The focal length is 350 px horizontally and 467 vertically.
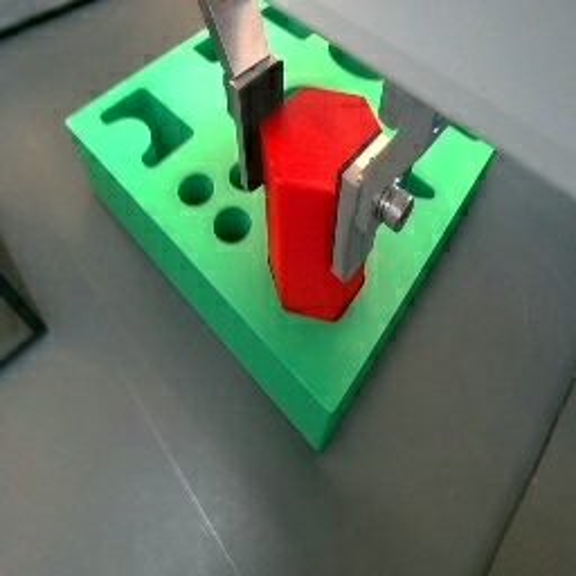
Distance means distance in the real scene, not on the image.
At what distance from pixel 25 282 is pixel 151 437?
0.130 m

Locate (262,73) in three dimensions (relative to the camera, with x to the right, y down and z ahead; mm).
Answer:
(-8, -64, 138)

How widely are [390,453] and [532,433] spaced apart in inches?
3.47

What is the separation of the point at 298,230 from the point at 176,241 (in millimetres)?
84

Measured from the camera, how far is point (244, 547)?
0.581ft

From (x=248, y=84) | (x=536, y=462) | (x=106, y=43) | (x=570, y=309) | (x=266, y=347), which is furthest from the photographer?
(x=106, y=43)

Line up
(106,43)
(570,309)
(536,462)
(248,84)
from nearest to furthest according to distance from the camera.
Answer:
1. (248,84)
2. (536,462)
3. (570,309)
4. (106,43)

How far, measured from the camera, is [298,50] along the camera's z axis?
28.5 centimetres

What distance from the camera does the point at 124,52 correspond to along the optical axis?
36.8 centimetres

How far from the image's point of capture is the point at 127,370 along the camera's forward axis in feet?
0.709

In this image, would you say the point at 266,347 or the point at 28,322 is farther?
the point at 28,322

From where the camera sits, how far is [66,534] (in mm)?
177

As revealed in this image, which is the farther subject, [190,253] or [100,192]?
[100,192]

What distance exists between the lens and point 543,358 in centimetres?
23.0

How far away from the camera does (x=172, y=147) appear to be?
0.905 feet

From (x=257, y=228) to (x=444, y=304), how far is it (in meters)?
0.139

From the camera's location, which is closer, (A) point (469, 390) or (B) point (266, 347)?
(B) point (266, 347)

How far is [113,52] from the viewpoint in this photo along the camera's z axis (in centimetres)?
36.7

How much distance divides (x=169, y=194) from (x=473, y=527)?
0.220 meters

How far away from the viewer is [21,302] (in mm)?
203

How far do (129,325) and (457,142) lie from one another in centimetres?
25.3

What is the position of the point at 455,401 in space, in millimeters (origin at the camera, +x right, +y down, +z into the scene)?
(107, 53, 214)

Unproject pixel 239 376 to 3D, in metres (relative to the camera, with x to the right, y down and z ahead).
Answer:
(-0.026, 0.041, 0.217)
